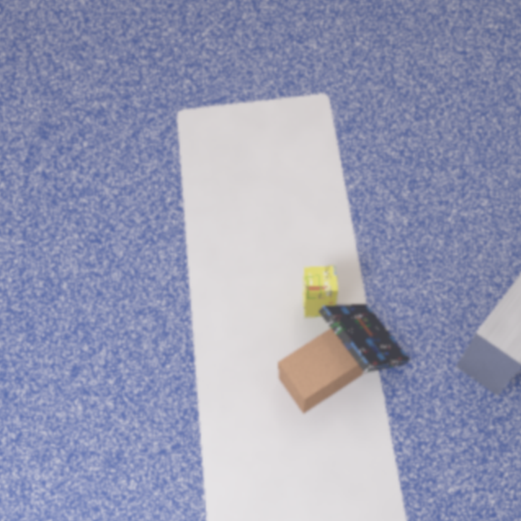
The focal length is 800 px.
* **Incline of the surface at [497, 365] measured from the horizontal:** 90 degrees
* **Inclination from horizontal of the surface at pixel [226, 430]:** 0 degrees
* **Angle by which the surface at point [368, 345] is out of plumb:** 39 degrees
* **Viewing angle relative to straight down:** 26 degrees
